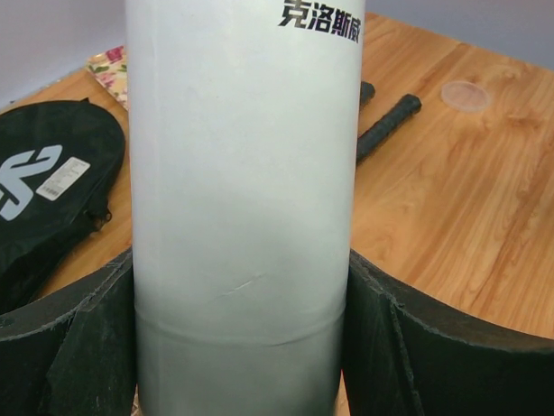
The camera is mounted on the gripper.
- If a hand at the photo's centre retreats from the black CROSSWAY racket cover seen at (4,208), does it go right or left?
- Right
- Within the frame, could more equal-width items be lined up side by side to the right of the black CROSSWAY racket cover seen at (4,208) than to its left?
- Yes
